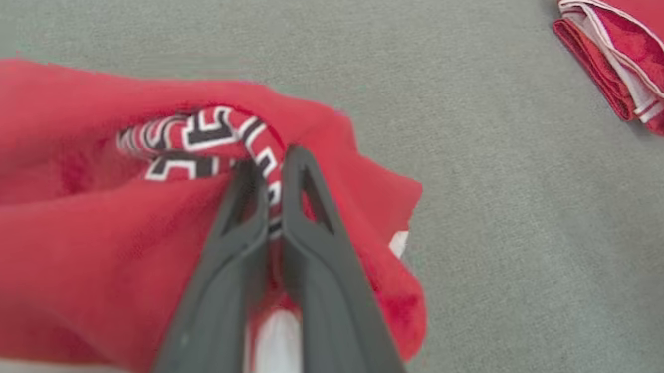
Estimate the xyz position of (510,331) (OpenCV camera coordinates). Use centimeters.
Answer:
(12.0, 9.8, 34.9)

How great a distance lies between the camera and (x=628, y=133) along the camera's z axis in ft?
1.55

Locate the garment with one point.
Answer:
(31, 264)

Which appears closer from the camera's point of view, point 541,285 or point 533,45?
point 541,285

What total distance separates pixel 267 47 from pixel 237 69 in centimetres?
3.4

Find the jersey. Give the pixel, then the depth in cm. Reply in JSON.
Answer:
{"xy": [643, 56], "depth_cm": 48.6}

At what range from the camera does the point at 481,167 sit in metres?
0.39

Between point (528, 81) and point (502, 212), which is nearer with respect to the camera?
point (502, 212)

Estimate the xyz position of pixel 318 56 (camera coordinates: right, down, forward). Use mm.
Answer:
(-11, -104, 376)

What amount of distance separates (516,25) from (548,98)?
0.291 feet

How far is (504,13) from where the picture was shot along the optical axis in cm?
48.9

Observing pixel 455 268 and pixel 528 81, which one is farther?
pixel 528 81

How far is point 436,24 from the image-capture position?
444 millimetres

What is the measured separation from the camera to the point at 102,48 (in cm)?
31.5

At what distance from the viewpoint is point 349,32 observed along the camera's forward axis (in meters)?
0.40

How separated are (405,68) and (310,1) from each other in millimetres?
100

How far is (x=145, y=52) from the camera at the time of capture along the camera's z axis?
0.33 m

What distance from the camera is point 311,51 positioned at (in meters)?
0.38

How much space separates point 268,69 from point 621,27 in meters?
0.37
